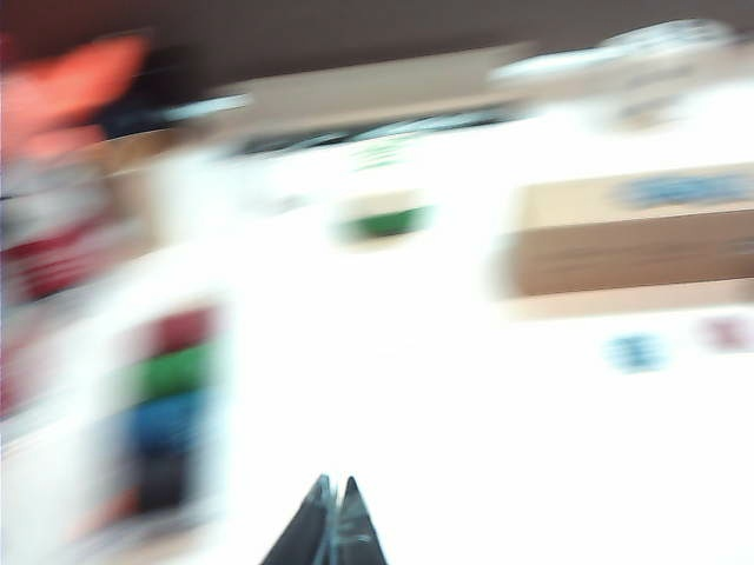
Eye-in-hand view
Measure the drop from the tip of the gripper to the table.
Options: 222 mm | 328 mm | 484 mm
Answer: 222 mm
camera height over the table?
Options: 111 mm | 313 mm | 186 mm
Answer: 313 mm
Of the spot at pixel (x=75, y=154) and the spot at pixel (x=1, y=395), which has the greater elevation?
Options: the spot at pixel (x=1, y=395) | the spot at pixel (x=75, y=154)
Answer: the spot at pixel (x=75, y=154)
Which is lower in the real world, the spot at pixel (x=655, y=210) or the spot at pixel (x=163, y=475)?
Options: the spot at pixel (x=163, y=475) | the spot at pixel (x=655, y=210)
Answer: the spot at pixel (x=163, y=475)
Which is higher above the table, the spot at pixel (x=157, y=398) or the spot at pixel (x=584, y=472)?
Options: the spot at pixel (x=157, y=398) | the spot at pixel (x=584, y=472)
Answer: the spot at pixel (x=157, y=398)
